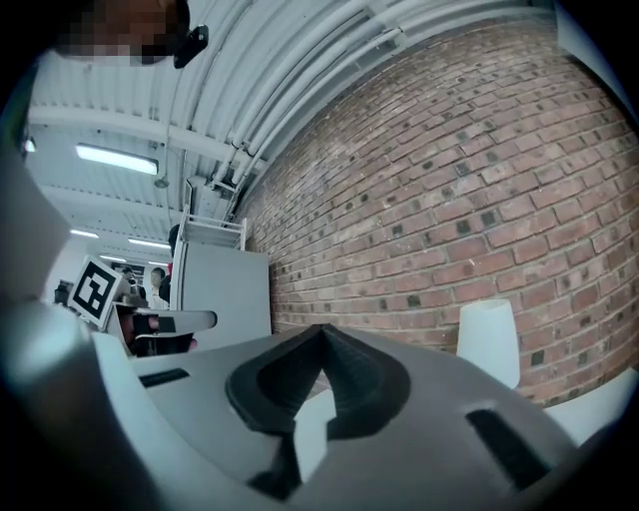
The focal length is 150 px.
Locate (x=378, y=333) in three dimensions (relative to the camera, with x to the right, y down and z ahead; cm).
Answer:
(20.2, 28.7, 46.9)

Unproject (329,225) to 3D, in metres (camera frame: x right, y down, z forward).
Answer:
(0.043, -0.127, 0.707)

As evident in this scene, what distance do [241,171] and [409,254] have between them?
171.1 centimetres

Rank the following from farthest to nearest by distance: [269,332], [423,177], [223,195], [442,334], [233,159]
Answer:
[223,195] → [233,159] → [269,332] → [423,177] → [442,334]

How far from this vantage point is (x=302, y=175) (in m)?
0.95

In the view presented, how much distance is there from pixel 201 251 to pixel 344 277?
0.74 meters

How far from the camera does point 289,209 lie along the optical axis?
1005 mm

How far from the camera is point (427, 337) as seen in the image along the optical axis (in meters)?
0.36

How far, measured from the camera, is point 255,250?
1.36 meters

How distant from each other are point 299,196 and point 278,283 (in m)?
0.60

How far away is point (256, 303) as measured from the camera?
0.83 m

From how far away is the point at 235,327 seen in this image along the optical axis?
0.70 m

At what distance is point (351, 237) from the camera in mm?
609

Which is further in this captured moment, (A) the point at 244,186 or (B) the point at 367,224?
(A) the point at 244,186

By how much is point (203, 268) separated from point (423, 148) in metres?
1.11

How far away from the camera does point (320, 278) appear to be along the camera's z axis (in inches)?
27.67

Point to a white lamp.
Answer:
(486, 338)

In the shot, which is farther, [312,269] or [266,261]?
[266,261]
